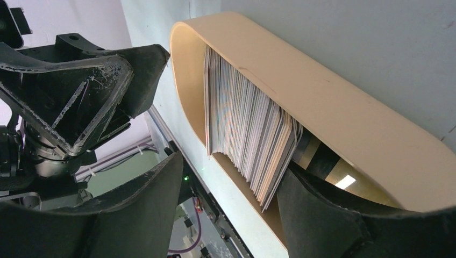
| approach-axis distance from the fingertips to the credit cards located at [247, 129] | 0.3 in |
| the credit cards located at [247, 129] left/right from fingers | right: 0.5 in |
